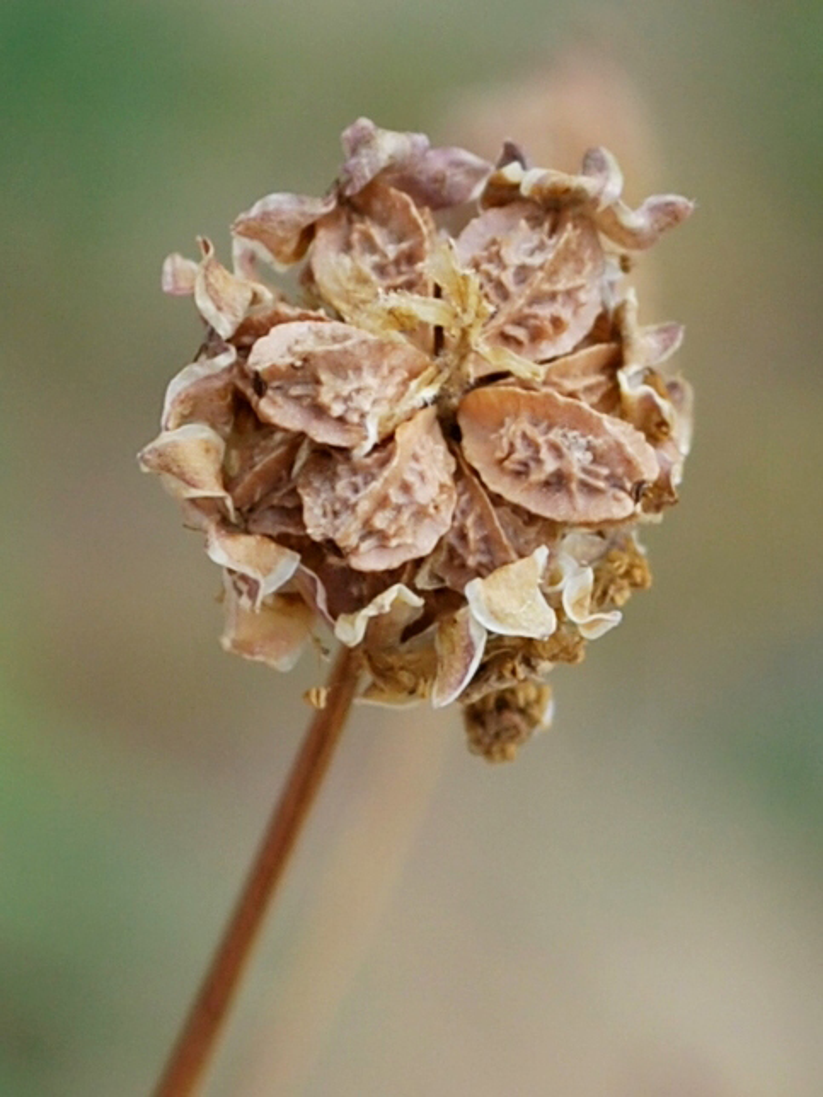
Query: In this picture, how far from the camera is point (x=276, y=339)?
(a) 1.0 cm
(b) 3.8 cm
(c) 2.0 cm
Result: b
Query: distance camera the dried sepal @ (x=590, y=198)
(a) 4.1 cm
(b) 10.8 cm
(c) 6.6 cm
(d) 2.5 cm
Result: a
Query: What's the camera depth reading for the thin brown stem @ (x=261, y=886)?
(a) 16.9 cm
(b) 4.2 cm
(c) 8.5 cm
Result: b
Query: What's the length of the vector from the brown seed capsule @ (x=431, y=421) to the thin brown stem @ (x=261, y=886)?
Result: 1.1 cm
Query: the depth at the brown seed capsule @ (x=431, y=421)?
(a) 6.9 cm
(b) 3.9 cm
Result: b
Query: How far is point (x=195, y=384) from where the picture was taken?
(a) 2.3 cm
(b) 6.3 cm
(c) 1.4 cm
(d) 3.8 cm
Result: d
Query: Could you tell me how far apart point (x=518, y=615) and the dried sepal @ (x=590, y=198) really are?
Result: 0.9 cm
Query: For this image, determine the depth of point (x=518, y=615).
(a) 8.2 cm
(b) 3.7 cm
(c) 18.0 cm
(d) 39.4 cm
Result: b
